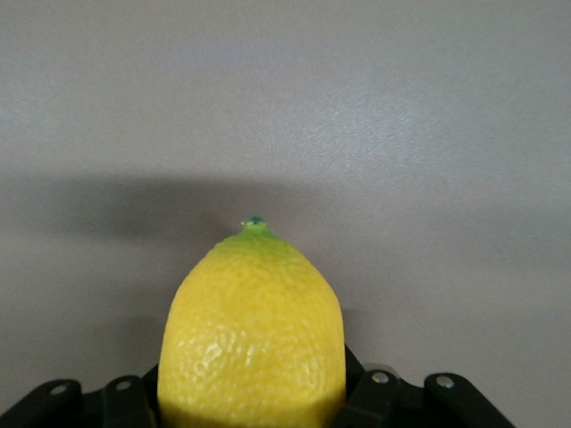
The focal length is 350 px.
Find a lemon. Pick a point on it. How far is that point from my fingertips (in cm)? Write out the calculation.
Where the fingertips would meet: pixel (264, 341), depth ≈ 16.4 cm
Lemon: pixel (252, 352), depth ≈ 9.2 cm
Ahead = object depth - fingertip depth = 9.2 - 16.4 = -7.2 cm
Right of the fingertips ≈ 0.2 cm
Down from the fingertips ≈ -2.3 cm
Straight-line distance = √(ahead² + right² + down²) = √((-7.2)² + 0.2² + (-2.3)²) = 7.6 cm
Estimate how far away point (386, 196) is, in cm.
17.3
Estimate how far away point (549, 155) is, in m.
0.17
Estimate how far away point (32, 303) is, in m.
0.17
